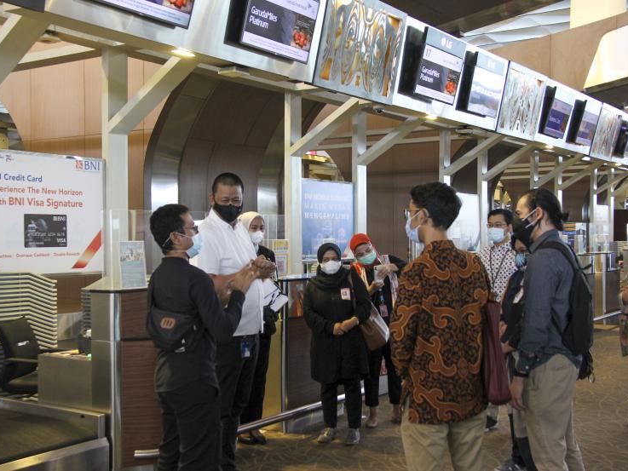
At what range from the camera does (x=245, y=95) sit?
908cm

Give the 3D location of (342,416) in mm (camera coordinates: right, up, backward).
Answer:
(242, -1565, -6001)

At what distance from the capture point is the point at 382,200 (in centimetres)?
1356

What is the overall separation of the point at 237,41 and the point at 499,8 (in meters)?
5.75

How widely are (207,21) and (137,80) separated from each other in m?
4.60

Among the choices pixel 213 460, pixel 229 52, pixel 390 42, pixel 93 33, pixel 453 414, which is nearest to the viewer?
pixel 453 414

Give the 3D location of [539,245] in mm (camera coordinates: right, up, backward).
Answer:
(1087, -49, -3366)

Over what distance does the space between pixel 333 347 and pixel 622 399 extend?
3.19m

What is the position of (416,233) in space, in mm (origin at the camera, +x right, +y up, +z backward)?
(422, 7, -2880)

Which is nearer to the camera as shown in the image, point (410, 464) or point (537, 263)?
point (410, 464)

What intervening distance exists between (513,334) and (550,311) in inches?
15.5

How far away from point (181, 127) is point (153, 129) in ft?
1.20

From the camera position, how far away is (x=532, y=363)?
327 cm

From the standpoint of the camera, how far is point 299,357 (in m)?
5.85

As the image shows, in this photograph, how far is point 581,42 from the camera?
1463cm

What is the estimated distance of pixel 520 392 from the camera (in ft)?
10.9

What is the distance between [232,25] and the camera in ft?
16.8

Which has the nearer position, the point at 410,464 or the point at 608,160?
the point at 410,464

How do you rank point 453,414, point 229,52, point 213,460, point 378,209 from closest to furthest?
point 453,414, point 213,460, point 229,52, point 378,209

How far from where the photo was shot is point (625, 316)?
5.77m

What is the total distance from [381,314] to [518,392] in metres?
2.42

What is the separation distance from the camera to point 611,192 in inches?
623

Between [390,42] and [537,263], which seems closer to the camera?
[537,263]
